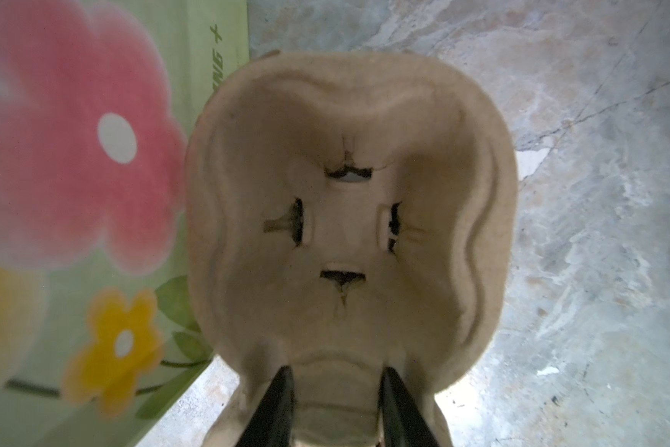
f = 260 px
What's the lateral misalignment of the bag @ (70,175) relative to the jaws, in m?
0.057 m left.
How far vertically does the bag @ (70,175) sit from the gripper's forward line, in the gripper's own frame, in m?
0.073 m up.
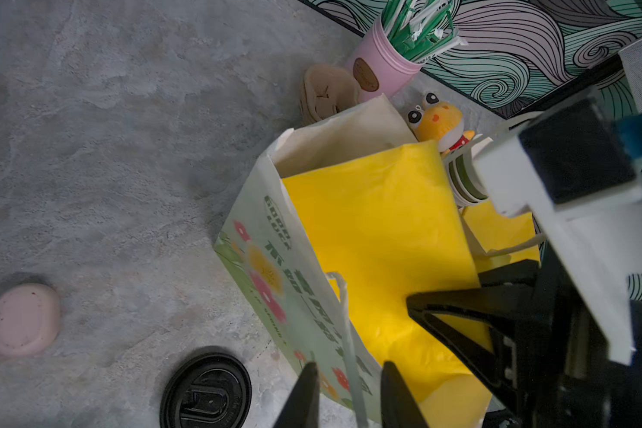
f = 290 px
What's the lateral misalignment of the yellow paper sheet @ (380,228) relative to the jaws, in m?
0.021 m right.
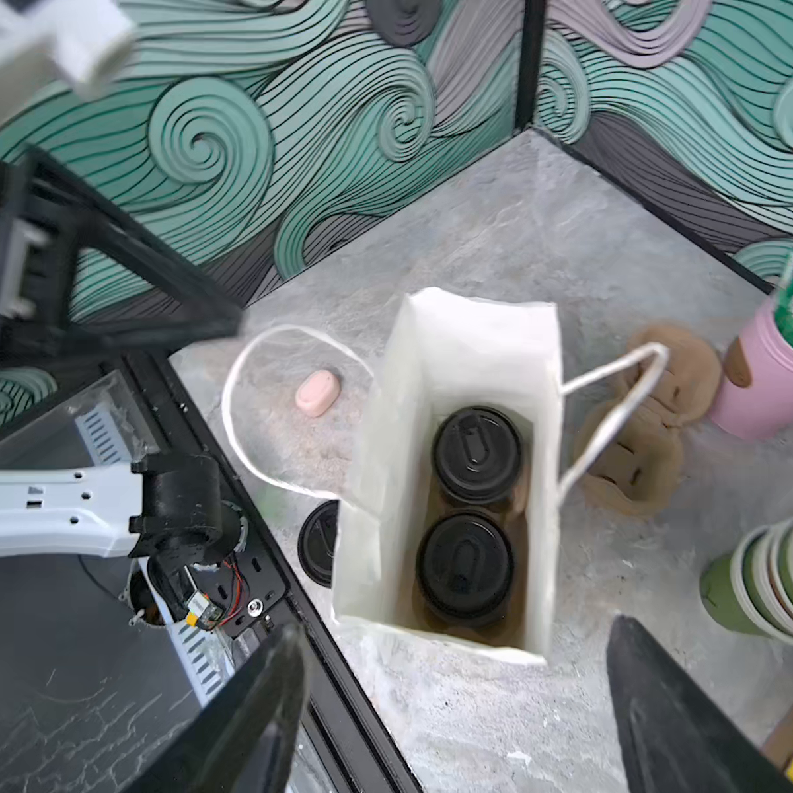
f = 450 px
What's the lateral misalignment of the paper bag @ (462,344) relative to the jaws, in m?
0.010 m right.
